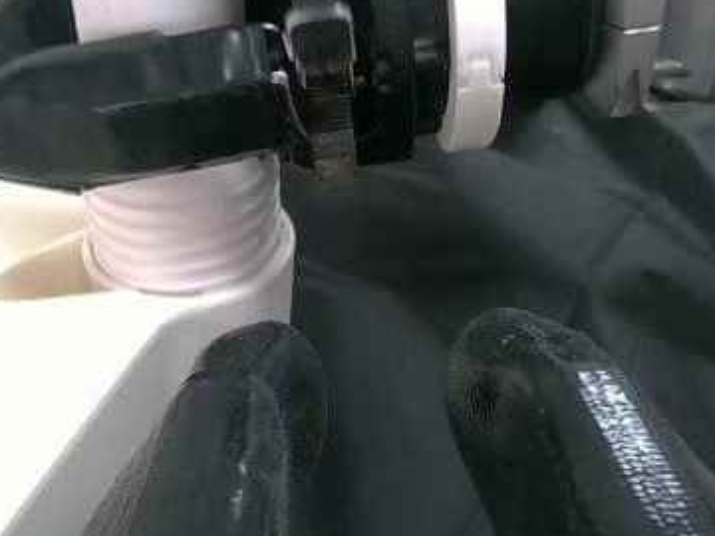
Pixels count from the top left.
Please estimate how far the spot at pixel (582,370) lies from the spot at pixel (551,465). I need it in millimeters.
Best guess: 10 millimeters.
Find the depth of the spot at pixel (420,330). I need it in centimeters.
Approximately 24.4 centimeters.
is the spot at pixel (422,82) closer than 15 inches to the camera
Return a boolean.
true
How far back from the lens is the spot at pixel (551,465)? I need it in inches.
About 2.8 inches.
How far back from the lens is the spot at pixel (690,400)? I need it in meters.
0.238 meters or so.
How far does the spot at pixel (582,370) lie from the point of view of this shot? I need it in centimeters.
About 7.6 centimeters.
